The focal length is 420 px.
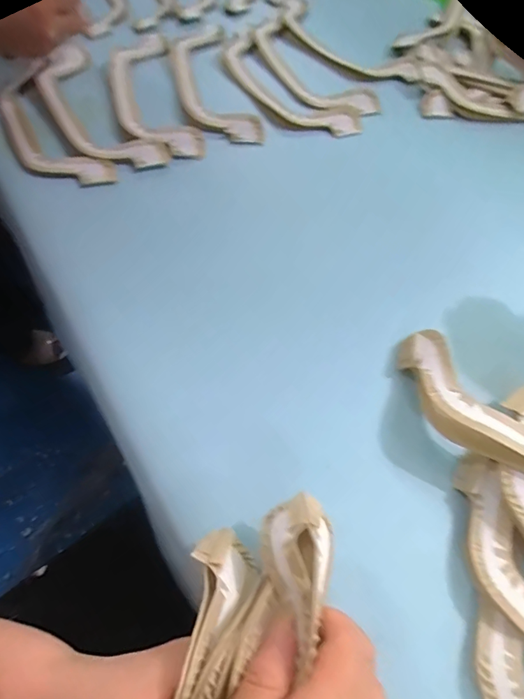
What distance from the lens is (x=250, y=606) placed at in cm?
21.5

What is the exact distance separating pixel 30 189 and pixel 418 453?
48.1 cm

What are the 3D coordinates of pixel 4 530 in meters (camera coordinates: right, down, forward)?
(-0.585, 0.410, 0.960)

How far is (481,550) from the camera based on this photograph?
272 millimetres

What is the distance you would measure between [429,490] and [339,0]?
79.6 cm

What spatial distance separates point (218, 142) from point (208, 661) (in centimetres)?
48.4

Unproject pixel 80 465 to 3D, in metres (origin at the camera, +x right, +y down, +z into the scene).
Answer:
(-0.454, 0.290, 1.059)

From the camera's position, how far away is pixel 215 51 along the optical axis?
587mm

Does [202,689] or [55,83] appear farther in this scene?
[55,83]

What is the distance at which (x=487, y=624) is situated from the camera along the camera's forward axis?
258 millimetres

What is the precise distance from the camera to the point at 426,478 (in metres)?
0.312

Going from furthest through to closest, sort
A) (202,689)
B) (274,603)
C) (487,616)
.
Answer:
1. (487,616)
2. (274,603)
3. (202,689)

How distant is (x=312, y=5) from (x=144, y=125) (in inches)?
16.51

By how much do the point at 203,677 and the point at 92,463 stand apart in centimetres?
95.8

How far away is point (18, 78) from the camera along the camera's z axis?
20.72 inches

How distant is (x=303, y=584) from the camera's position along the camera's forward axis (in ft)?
0.677

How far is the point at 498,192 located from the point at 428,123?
130mm

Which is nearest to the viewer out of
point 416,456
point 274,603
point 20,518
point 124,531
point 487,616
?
point 274,603

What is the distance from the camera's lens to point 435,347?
335 mm

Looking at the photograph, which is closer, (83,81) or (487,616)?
(487,616)

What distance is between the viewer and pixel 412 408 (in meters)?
0.331

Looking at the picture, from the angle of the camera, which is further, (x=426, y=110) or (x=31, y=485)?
(x=31, y=485)

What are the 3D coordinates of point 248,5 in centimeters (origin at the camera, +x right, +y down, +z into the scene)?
(-2.1, -54.4, 66.9)
